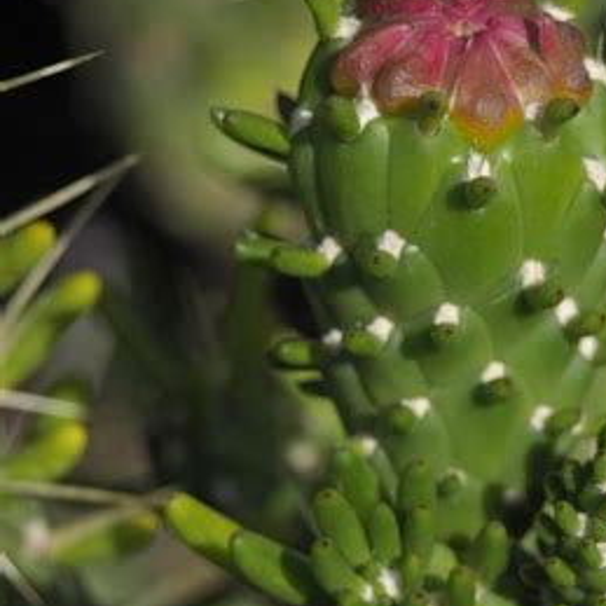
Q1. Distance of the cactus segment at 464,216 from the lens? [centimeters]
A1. 35.8 cm

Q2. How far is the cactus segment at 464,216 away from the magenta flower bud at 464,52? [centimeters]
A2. 2.0 cm

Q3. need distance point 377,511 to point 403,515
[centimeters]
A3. 0.6 cm

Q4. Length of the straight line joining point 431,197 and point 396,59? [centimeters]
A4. 1.8 cm

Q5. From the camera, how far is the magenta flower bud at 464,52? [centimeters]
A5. 34.9 cm

